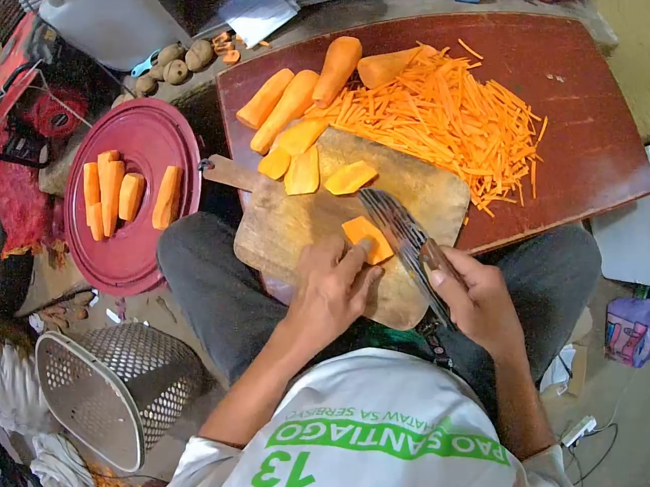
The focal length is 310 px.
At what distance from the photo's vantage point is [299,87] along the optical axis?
430 mm

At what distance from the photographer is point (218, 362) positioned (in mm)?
430

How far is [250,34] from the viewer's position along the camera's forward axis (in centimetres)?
55.3

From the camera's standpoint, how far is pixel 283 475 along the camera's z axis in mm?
196

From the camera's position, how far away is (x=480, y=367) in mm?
397

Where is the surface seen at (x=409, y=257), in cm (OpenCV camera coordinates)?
(11.0, 1.8, 39.7)

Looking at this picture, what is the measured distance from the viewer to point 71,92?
583mm

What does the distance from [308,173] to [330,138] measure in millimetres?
63

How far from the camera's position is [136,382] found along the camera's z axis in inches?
22.82

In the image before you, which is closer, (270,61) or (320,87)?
(320,87)

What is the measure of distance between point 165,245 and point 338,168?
297 millimetres

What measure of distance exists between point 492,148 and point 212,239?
1.462ft

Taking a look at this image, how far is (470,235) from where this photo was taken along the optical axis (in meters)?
0.421

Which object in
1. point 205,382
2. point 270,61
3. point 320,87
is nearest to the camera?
point 320,87

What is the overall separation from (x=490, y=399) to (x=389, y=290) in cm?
22.9

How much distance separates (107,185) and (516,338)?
2.481 feet

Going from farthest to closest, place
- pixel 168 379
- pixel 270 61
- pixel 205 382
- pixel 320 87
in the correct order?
1. pixel 205 382
2. pixel 168 379
3. pixel 270 61
4. pixel 320 87

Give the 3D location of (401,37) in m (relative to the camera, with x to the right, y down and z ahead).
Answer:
(0.138, -0.389, 0.473)

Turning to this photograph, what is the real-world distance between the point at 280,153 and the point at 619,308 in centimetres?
120.8

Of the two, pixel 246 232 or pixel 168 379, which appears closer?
pixel 246 232

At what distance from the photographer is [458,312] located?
0.996ft

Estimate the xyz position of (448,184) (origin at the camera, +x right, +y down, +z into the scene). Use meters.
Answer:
(0.171, -0.084, 0.403)
